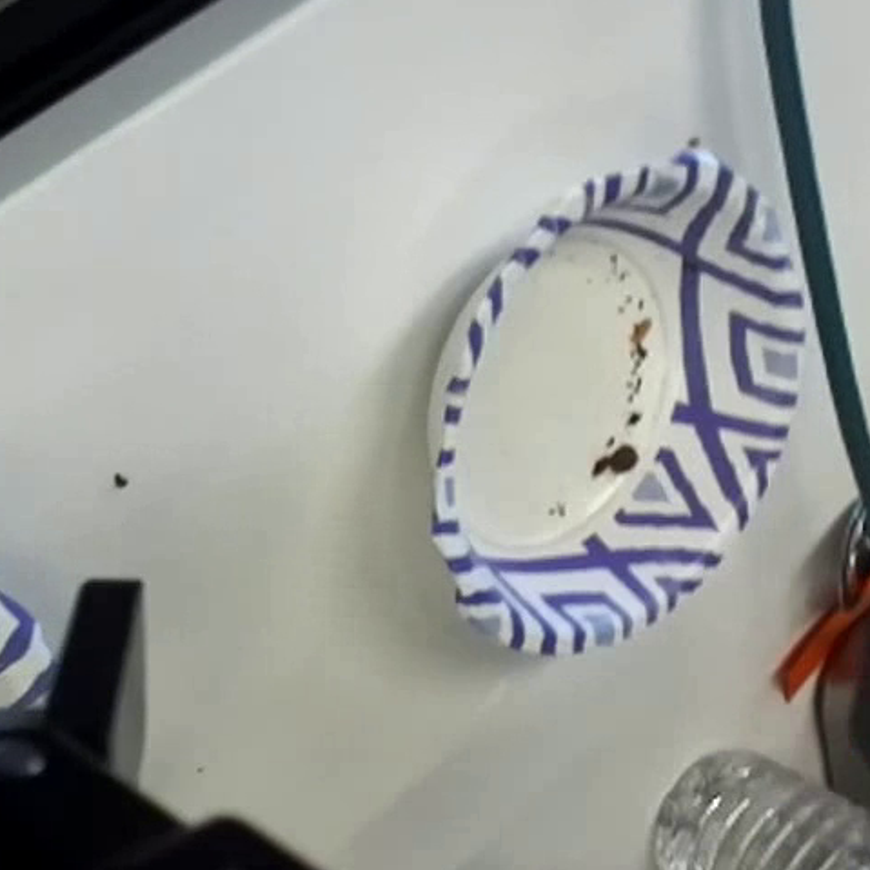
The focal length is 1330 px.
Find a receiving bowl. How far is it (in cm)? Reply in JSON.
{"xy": [549, 396], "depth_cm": 40.3}
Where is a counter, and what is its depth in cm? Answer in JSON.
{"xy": [255, 304], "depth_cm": 34.2}
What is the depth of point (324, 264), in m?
0.348
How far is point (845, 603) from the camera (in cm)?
53.3
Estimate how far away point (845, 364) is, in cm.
42.8
